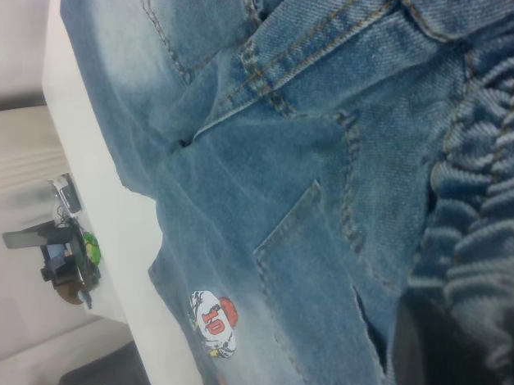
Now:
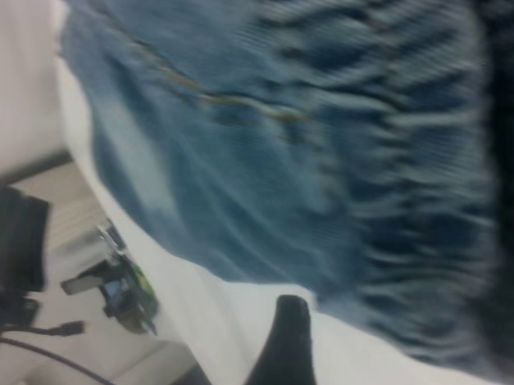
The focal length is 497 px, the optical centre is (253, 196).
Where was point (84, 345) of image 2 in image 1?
[13, 303]
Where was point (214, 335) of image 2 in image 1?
[157, 309]
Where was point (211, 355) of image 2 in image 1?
[149, 331]
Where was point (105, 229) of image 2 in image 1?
[60, 187]
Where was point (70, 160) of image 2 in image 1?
[44, 104]
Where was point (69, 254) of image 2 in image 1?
[17, 207]
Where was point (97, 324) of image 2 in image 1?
[32, 285]
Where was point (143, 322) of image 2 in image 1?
[79, 292]
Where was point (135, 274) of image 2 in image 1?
[83, 240]
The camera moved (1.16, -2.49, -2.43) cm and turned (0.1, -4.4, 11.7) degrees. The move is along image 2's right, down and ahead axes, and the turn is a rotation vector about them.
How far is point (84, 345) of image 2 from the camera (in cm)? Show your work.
In image 1: (13, 303)
Lens distortion: small
With the camera's turn undone = (13, 303) rotated by (-0.1, 4.4, -11.7) degrees = (84, 342)
Disparity in y = 342 - 345 = -3 px, too small to triangulate
Depth by eye ≈ 323.3 cm
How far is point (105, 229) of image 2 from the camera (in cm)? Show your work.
In image 1: (60, 187)
Lens distortion: small
With the camera's turn undone = (60, 187) rotated by (-0.1, 4.4, -11.7) degrees = (105, 223)
Disparity in y = 223 - 229 = -6 px, too small to triangulate
Depth by eye ≈ 191.8 cm
